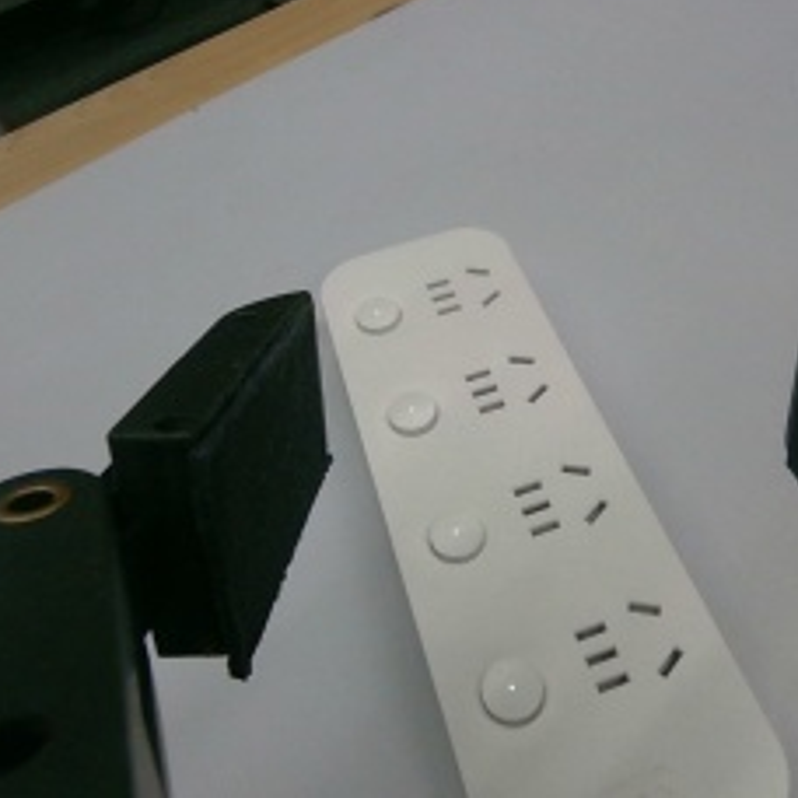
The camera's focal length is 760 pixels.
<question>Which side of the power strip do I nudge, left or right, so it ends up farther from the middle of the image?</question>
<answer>left</answer>
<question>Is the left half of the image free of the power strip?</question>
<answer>yes</answer>
